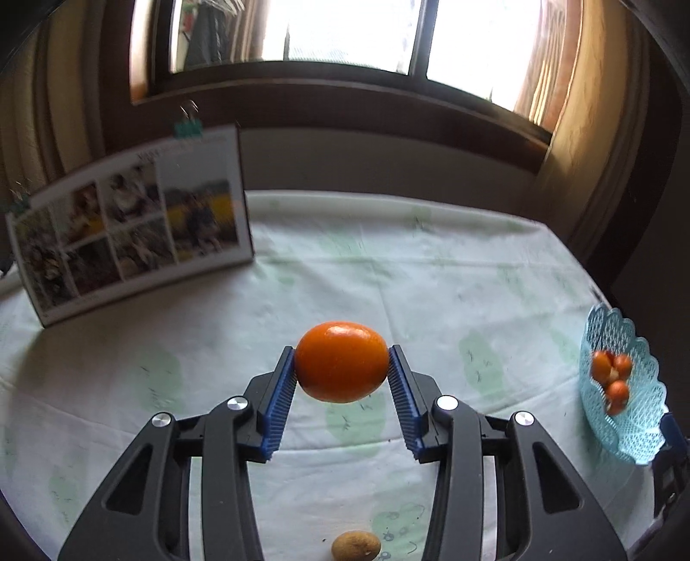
How wide is the orange at pixel (x=341, y=359), so I know how far to open the claw? Measure in millimeters. No need to be exact.
approx. 40 mm

